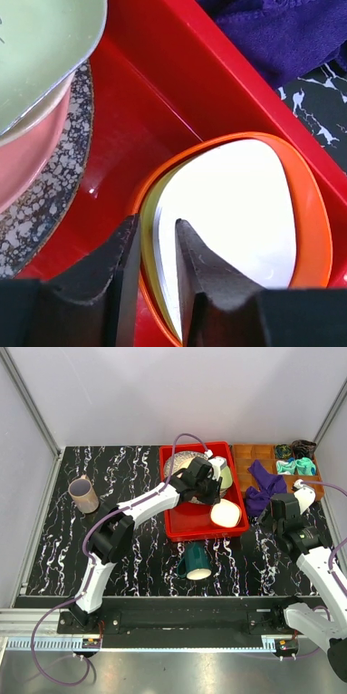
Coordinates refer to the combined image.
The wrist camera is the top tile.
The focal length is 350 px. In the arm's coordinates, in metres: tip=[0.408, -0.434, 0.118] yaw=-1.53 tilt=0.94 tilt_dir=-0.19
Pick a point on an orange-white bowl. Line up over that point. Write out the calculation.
Orange-white bowl: at (254, 205)
Going straight down, the gripper lands at: (157, 226)
Error right in the image ≈ 0.059 m
Error up in the image ≈ 0.009 m
Image right, in the arm's axes = (cos(yaw), sin(yaw)) = (cos(-1.53), sin(-1.53)) = (0.041, -0.999)
Image up, in the arm's axes = (-sin(yaw), cos(yaw)) = (0.999, 0.041)
Move = error right * image right + error up * image up = 0.059 * (0.041, -0.999) + 0.009 * (0.999, 0.041) = (0.011, -0.059) m
Target = tip + move = (0.408, -0.434) + (0.011, -0.059) = (0.419, -0.493) m
Distance to move = sqrt(0.011^2 + (-0.059)^2) = 0.060 m
Lined up to begin with (within 0.02 m)? 0.060 >= 0.02, so no
